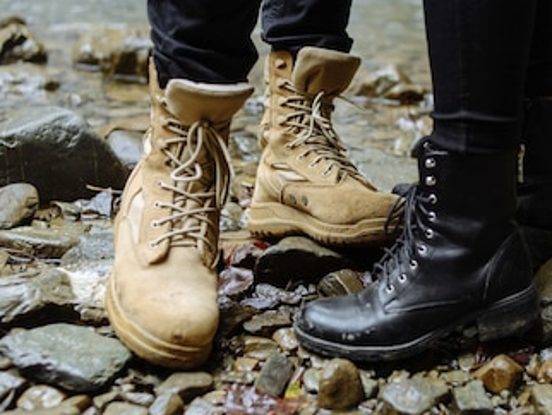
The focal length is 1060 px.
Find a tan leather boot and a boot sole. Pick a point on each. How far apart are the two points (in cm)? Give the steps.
Tan leather boot: pixel (174, 225), depth ≈ 121.5 cm
Boot sole: pixel (468, 326), depth ≈ 118.3 cm
Difference across the image ≈ 35.3 cm
Depth difference = 121.5 - 118.3 = 3.2 cm
Straight-line distance = sqrt(difference across the image^2 + depth difference^2) = sqrt(35.3^2 + 3.2^2) = 35.4 cm
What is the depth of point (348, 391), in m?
1.085
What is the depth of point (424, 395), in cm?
109.1
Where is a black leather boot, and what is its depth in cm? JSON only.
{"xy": [438, 270], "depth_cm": 112.8}
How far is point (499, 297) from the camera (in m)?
1.146
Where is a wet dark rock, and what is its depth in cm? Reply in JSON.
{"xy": [14, 162], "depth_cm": 157.3}
